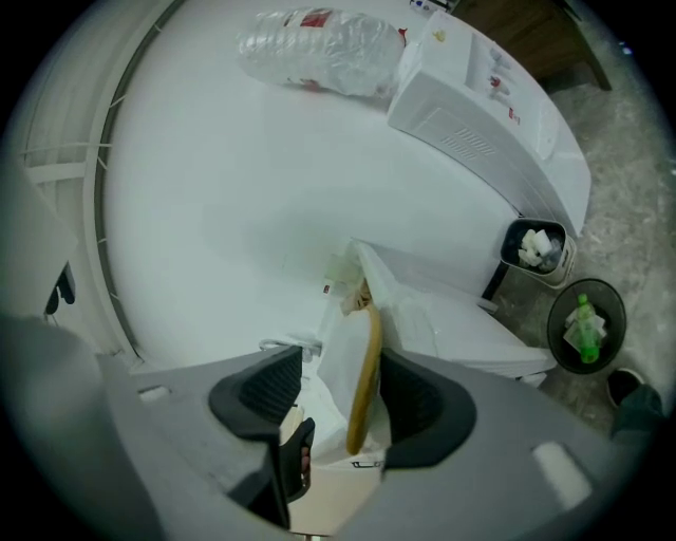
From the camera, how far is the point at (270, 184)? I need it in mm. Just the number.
404

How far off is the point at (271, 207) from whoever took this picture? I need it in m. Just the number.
0.422

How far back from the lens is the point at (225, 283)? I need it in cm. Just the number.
49.6

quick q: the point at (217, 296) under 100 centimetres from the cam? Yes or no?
Yes

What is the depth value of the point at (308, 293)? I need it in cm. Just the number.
48.7

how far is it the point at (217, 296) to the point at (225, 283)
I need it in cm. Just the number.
8.0

